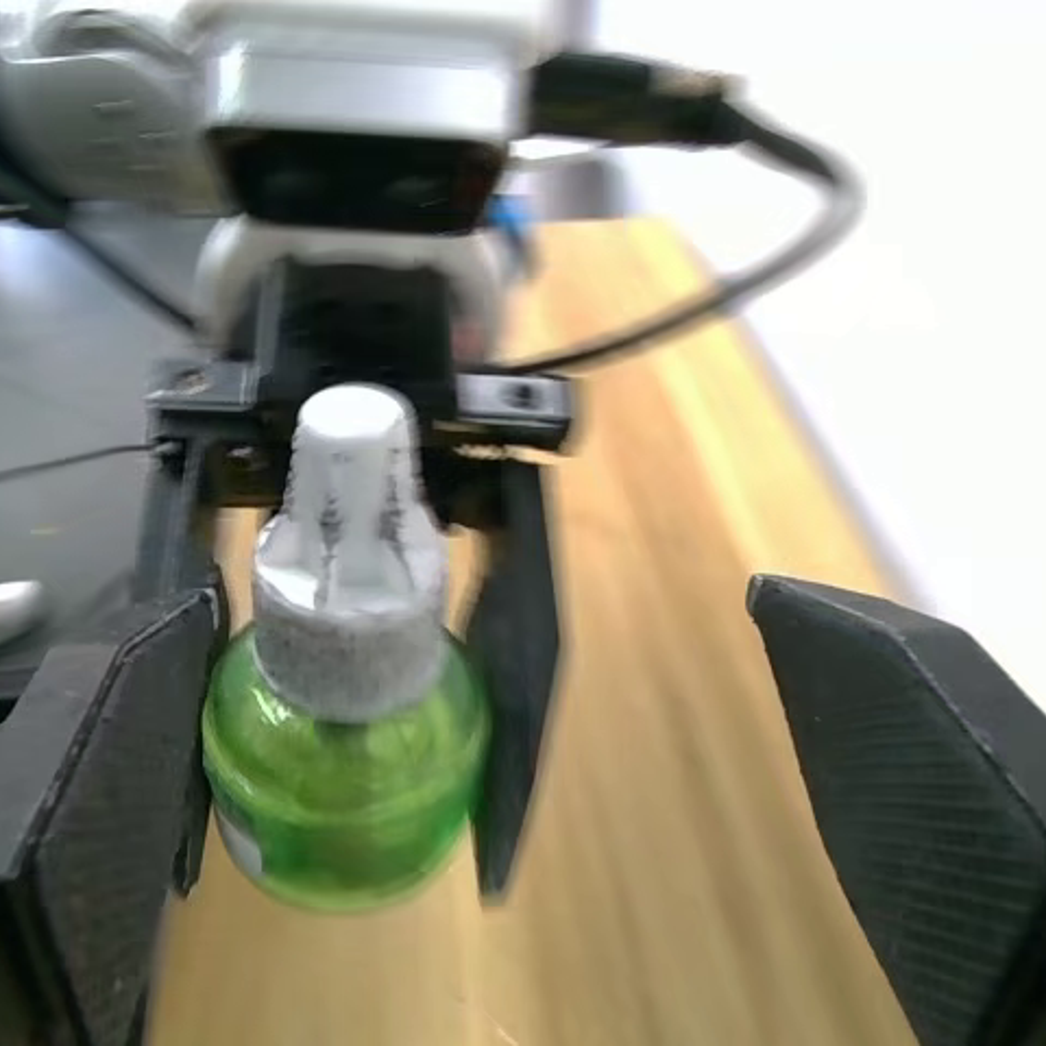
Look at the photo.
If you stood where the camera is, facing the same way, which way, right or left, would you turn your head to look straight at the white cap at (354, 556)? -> left
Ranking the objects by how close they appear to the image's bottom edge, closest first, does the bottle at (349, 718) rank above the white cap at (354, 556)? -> yes
